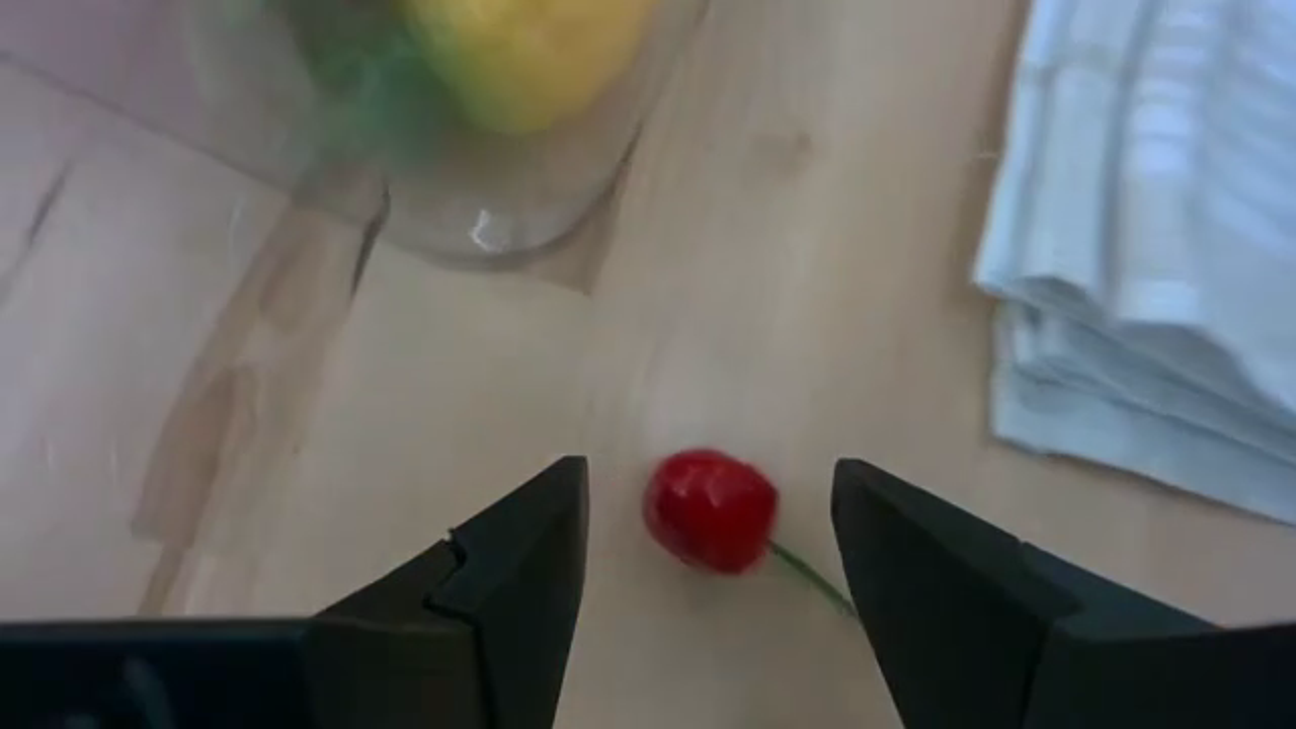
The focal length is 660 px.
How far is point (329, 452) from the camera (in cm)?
11.9
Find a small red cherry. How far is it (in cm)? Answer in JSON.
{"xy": [709, 497], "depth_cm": 11.2}
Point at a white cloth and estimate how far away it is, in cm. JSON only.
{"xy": [1137, 262], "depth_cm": 11.9}
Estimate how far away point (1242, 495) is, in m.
0.144
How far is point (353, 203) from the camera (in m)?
0.127
